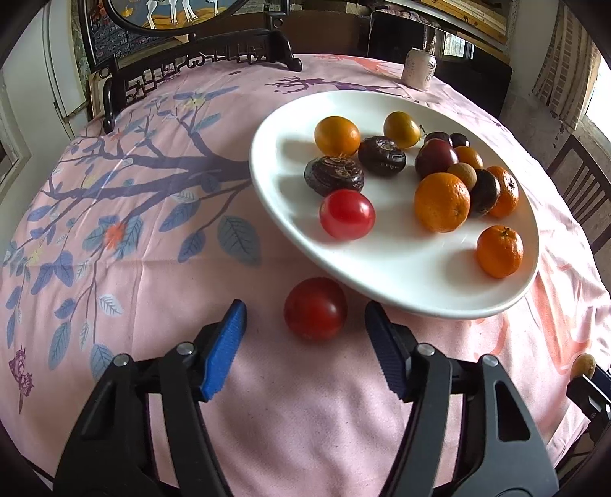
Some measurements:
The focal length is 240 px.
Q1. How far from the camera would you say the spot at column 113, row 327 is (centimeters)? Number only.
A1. 10.4

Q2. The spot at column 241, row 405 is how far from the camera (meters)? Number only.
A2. 0.093

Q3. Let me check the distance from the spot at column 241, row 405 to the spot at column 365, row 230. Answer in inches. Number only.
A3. 4.5

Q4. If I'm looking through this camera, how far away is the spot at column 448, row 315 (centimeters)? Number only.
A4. 8.7

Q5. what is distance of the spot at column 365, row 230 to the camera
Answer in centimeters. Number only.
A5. 12.9

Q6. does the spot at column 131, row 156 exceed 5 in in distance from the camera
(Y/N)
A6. Y

